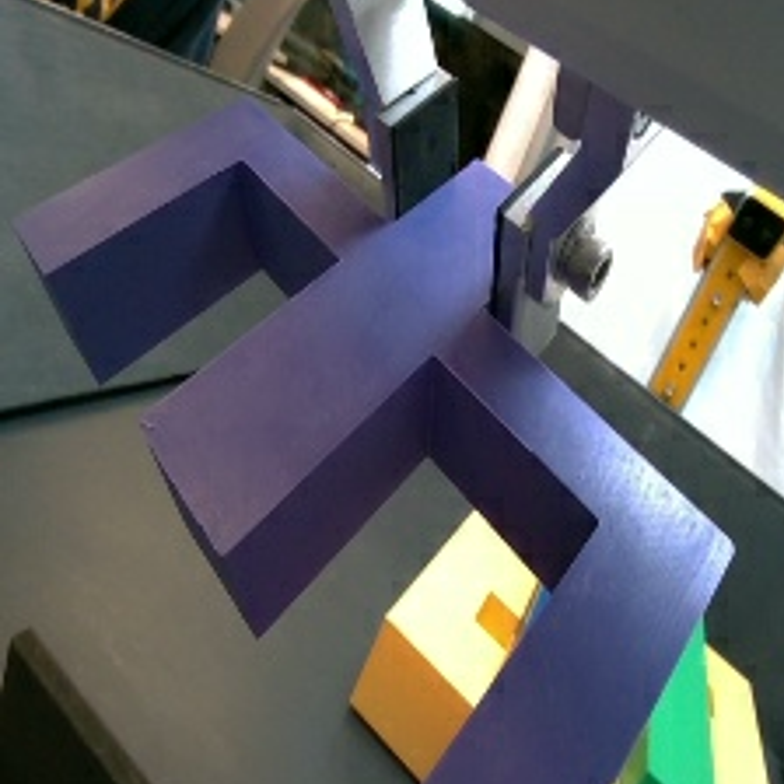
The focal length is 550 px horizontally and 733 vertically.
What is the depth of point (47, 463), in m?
0.313
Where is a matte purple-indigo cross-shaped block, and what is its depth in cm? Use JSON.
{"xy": [390, 355], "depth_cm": 15.7}
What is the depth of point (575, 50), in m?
0.104
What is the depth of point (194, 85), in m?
0.490
